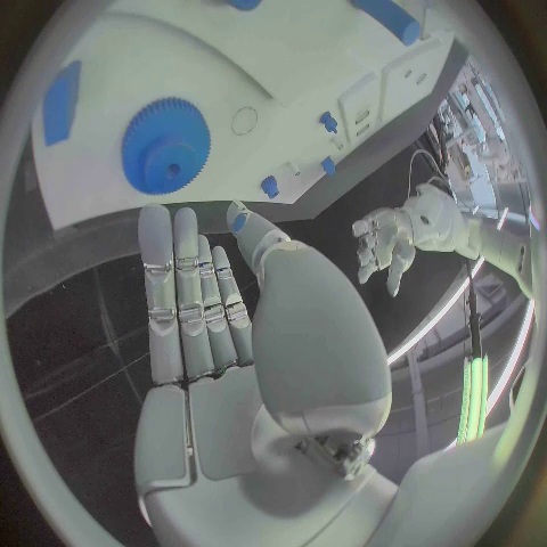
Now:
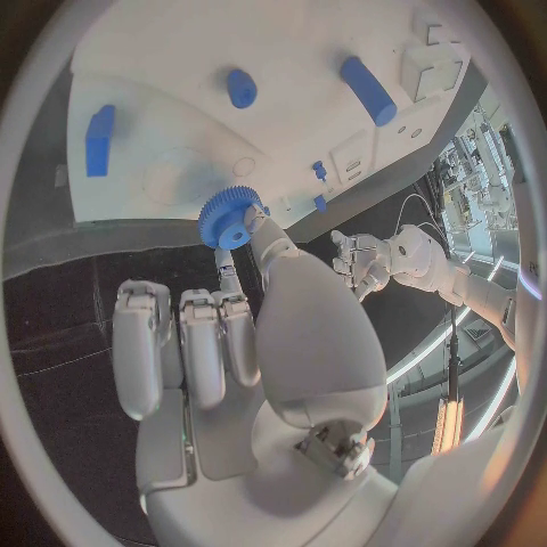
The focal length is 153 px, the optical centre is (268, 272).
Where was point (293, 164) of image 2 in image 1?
[300, 116]
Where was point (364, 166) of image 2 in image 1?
[372, 119]
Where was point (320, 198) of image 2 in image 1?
[328, 161]
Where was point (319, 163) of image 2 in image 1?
[327, 114]
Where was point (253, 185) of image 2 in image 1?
[255, 146]
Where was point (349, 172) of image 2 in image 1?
[358, 125]
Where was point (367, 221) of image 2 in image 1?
[373, 185]
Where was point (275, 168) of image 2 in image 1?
[280, 121]
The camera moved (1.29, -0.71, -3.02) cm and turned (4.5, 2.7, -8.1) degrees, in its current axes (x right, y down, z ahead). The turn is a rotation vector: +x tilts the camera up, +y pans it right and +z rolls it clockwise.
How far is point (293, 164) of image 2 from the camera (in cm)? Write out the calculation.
Same point in image 1: (300, 116)
Lens distortion: too large to triangulate
Estimated depth ≈ 16.1 cm
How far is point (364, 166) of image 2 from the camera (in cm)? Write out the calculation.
Same point in image 1: (372, 119)
Lens distortion: too large to triangulate
Estimated depth ≈ 20.1 cm
